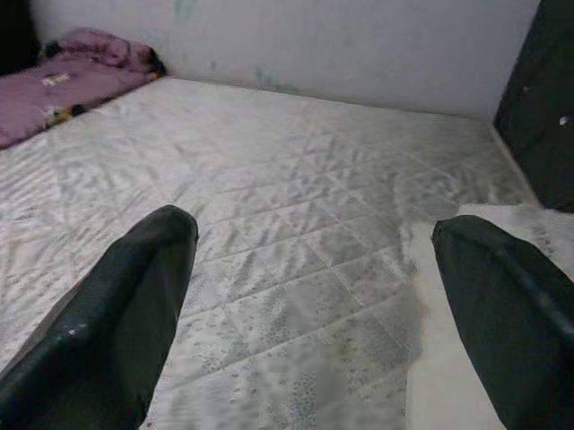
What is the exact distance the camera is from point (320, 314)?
0.55 m

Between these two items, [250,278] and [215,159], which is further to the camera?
[215,159]

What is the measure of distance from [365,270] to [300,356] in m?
0.21

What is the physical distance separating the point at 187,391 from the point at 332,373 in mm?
184

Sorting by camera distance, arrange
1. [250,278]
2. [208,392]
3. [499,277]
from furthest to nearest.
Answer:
[250,278], [208,392], [499,277]

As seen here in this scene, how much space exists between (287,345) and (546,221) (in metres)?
0.41

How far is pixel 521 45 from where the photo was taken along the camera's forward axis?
1100 millimetres

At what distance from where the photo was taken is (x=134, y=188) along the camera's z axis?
800 mm

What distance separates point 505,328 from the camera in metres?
0.07

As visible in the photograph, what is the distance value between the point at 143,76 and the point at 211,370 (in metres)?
1.22

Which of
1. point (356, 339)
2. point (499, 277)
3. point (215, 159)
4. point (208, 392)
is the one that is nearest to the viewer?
point (499, 277)

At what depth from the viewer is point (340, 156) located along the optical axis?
3.208ft

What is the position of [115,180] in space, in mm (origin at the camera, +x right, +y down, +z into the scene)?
(-386, -70, 822)

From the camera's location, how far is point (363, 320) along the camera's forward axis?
1.810ft

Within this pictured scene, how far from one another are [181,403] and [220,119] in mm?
870

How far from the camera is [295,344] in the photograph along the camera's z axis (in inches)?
20.08

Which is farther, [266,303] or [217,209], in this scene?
[217,209]

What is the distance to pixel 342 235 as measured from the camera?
0.71 meters

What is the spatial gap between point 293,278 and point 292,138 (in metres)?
0.54

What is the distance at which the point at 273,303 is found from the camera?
566 mm

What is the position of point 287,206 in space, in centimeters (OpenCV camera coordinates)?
(0.1, -1.0, 77.5)

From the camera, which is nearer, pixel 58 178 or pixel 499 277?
pixel 499 277

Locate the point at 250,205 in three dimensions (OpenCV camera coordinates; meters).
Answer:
(-0.076, -0.012, 0.770)
